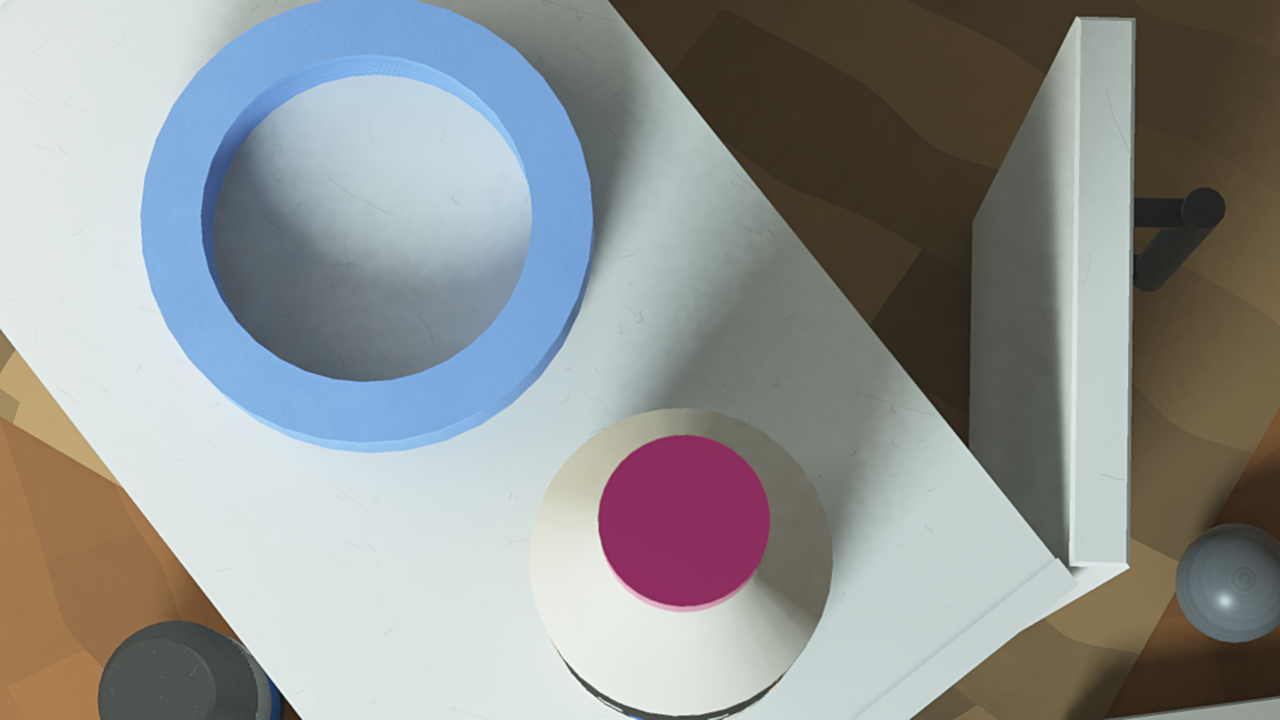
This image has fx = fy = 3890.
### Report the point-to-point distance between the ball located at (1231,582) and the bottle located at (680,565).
About 0.536 metres.

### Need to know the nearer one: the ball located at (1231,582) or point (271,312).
Point (271,312).

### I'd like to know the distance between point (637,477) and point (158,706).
About 0.430 metres.

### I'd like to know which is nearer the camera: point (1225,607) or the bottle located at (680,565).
The bottle located at (680,565).

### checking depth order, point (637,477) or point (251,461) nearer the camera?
Point (637,477).

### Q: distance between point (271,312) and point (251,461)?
About 0.035 metres.

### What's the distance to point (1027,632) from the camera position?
About 1.215 metres.

